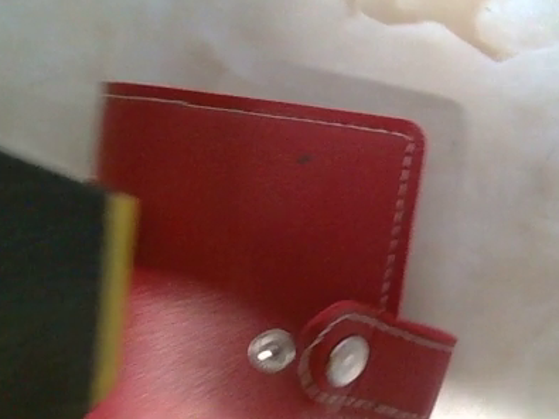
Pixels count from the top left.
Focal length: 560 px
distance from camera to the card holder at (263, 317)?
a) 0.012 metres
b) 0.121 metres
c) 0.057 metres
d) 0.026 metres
b)
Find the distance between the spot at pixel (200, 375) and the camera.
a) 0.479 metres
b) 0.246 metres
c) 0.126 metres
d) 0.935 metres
c)
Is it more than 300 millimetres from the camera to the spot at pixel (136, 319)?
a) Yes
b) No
b)
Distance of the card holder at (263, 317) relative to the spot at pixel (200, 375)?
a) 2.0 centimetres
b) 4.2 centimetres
a)
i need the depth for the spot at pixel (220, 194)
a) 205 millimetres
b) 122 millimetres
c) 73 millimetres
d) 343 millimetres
b)
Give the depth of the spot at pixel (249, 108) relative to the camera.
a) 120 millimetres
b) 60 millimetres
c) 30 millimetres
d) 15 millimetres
a)
